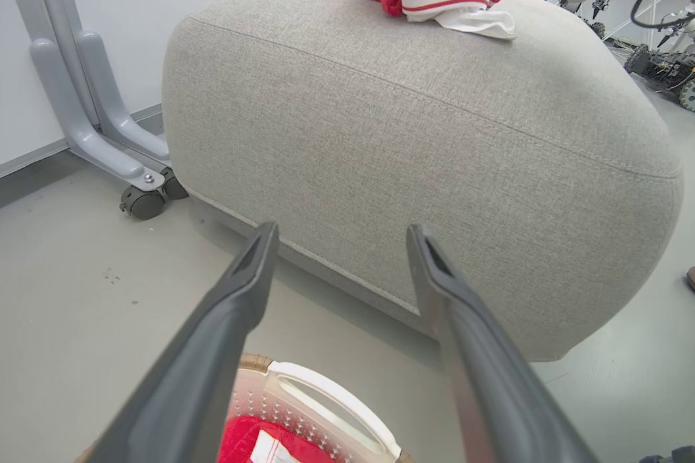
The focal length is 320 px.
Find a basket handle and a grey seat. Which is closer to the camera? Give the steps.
Basket handle: pixel (333, 397), depth ~ 23.0 cm
Grey seat: pixel (424, 141), depth ~ 26.0 cm
Comparison: 23.0 < 26.0
Closer: basket handle
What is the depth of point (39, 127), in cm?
49.0
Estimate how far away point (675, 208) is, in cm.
23.6
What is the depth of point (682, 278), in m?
0.626
